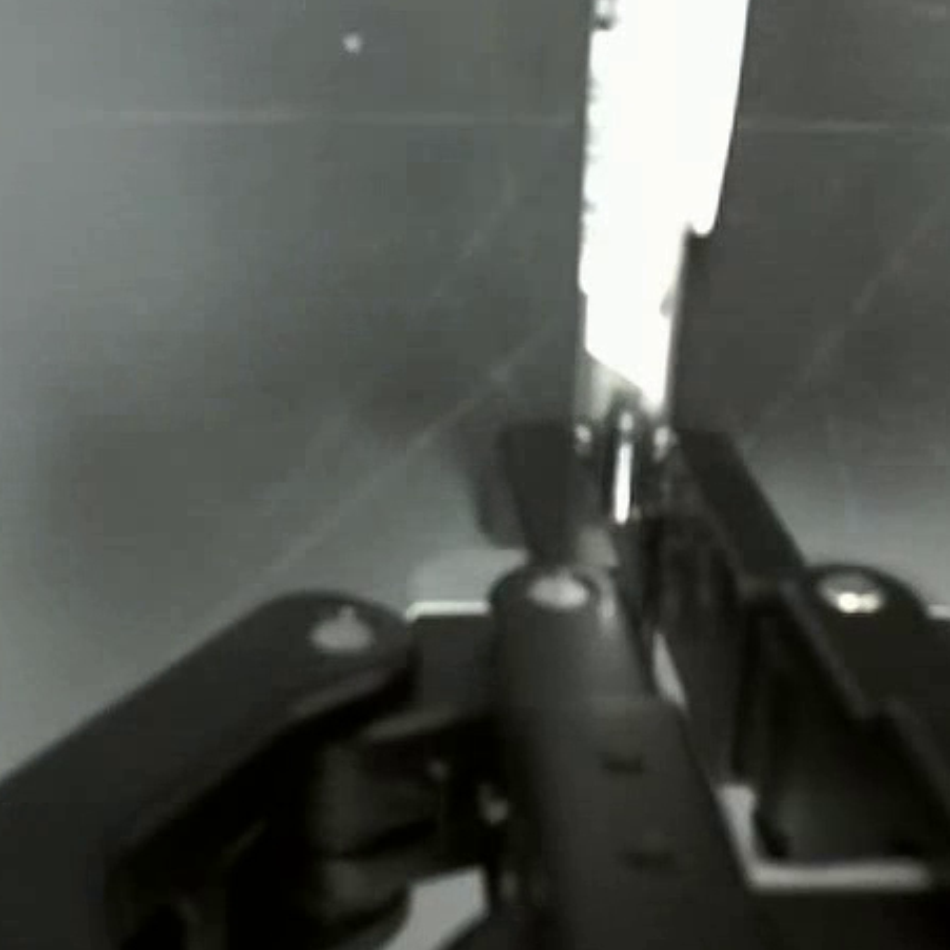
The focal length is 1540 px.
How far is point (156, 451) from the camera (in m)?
0.181
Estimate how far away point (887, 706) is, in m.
0.105
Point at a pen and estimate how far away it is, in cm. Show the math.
Pixel: (654, 32)
Endpoints: (591, 60), (740, 74)
Span in the image = √((740 − 591)² + (74 − 60)²) = 150 px
Physical span ≈ 1.5 cm
Distance from the camera = focal length × physical span ÷ span in the image = 1540 × 1.5 ÷ 150 = 15.4 cm
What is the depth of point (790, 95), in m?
0.169
